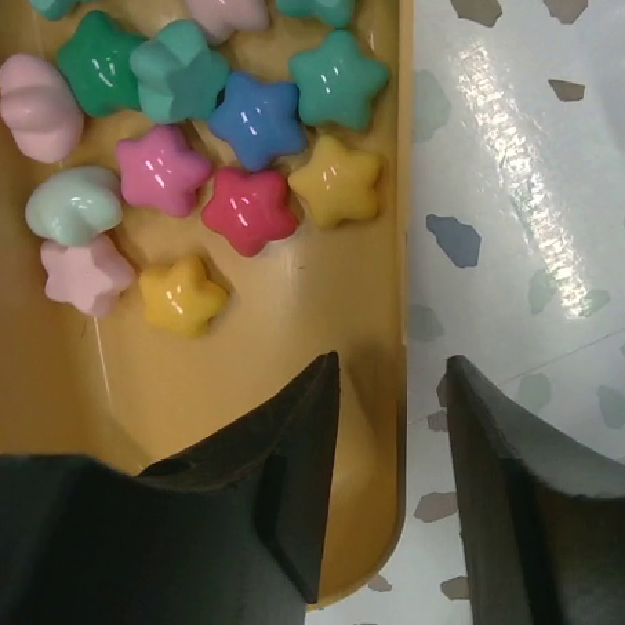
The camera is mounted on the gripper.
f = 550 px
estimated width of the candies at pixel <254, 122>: 2 centimetres.
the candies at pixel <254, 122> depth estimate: 13 centimetres.
